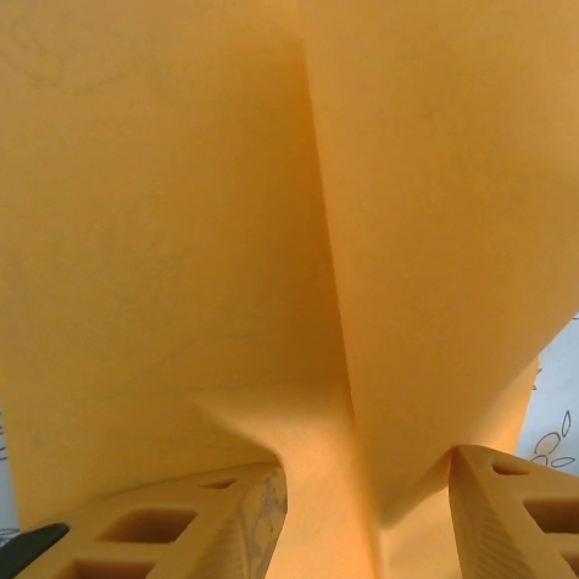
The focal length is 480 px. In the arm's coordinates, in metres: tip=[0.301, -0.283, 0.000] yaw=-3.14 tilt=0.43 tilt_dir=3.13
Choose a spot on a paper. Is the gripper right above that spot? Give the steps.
Paper: at (182, 307)
Spot straight below the gripper: (349, 461)
Error right in the image ≈ -0.026 m
Error up in the image ≈ 0.040 m
Image right, in the arm's axes = (cos(yaw), sin(yaw)) = (cos(-3.14), sin(-3.14)) = (-1.000, -0.002)
Image up, in the arm's axes = (-sin(yaw), cos(yaw)) = (0.002, -1.000)
Move = error right × image right + error up × image up = -0.026 × (-1.000, -0.002) + 0.040 × (0.002, -1.000) = (0.026, -0.040) m
Target = tip + move = (0.301, -0.283) + (0.026, -0.040) = (0.327, -0.323) m
Length of the move = √(0.026² + (-0.040)²) = 0.048 m
Lined up (within 0.02 m)? 0.048 ≥ 0.02, so no
